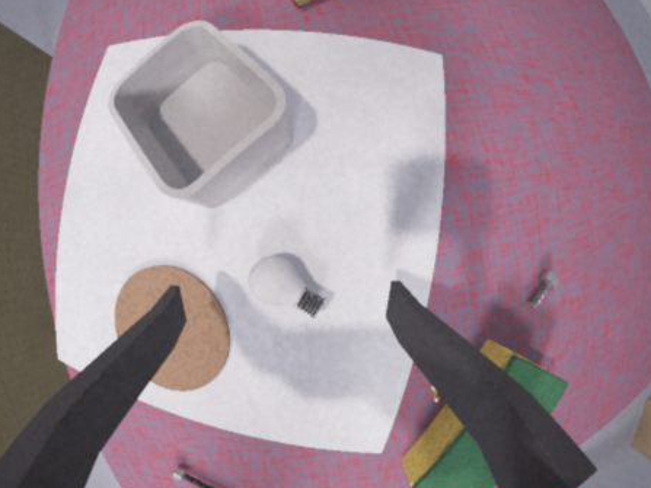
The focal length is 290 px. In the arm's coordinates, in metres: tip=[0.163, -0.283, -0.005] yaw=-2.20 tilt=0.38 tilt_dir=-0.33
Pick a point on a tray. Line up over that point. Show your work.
Tray: pixel (201, 115)
Where the gripper would land: (287, 301)
Offset right in the picture ≈ -0.057 m
Offset up in the picture ≈ 0.116 m
Picture right, in the arm's axes = (cos(yaw), sin(yaw)) = (cos(-2.20), sin(-2.20)) = (-0.589, -0.808)
Picture up, in the arm's axes = (-sin(yaw), cos(yaw)) = (0.808, -0.589)
Move = offset right × picture right + offset up × picture up = -0.057 × (-0.589, -0.808) + 0.116 × (0.808, -0.589) = (0.127, -0.022) m
New position = tip + move = (0.163, -0.283) + (0.127, -0.022) = (0.290, -0.305) m
Length of the move = √(0.127² + (-0.022)²) = 0.129 m
Lined up before the move (within 0.02 m)? 0.129 ≥ 0.02, so no
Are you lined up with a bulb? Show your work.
Bulb: pixel (283, 286)
Where the gripper would land: (287, 301)
Offset right in the picture ≈ -0.001 m
Offset up in the picture ≈ 0.008 m
Picture right, in the arm's axes = (cos(yaw), sin(yaw)) = (cos(-2.20), sin(-2.20)) = (-0.589, -0.808)
Picture up, in the arm's axes = (-sin(yaw), cos(yaw)) = (0.808, -0.589)
Move = offset right × picture right + offset up × picture up = -0.001 × (-0.589, -0.808) + 0.008 × (0.808, -0.589) = (0.007, -0.004) m
New position = tip + move = (0.163, -0.283) + (0.007, -0.004) = (0.170, -0.287) m
Length of the move = √(0.007² + (-0.004)²) = 0.008 m
Lined up (within 0.02 m)? 0.008 < 0.02, so yes
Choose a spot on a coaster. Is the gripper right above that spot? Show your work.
Coaster: pixel (200, 334)
Where the gripper would land: (287, 301)
Offset right in the picture ≈ -0.058 m
Offset up in the picture ≈ -0.027 m
Picture right, in the arm's axes = (cos(yaw), sin(yaw)) = (cos(-2.20), sin(-2.20)) = (-0.589, -0.808)
Picture up, in the arm's axes = (-sin(yaw), cos(yaw)) = (0.808, -0.589)
Move = offset right × picture right + offset up × picture up = -0.058 × (-0.589, -0.808) + (-0.027) × (0.808, -0.589) = (0.012, 0.063) m
New position = tip + move = (0.163, -0.283) + (0.012, 0.063) = (0.175, -0.220) m
Length of the move = √(0.012² + 0.063²) = 0.064 m
Lined up (within 0.02 m)? 0.064 ≥ 0.02, so no
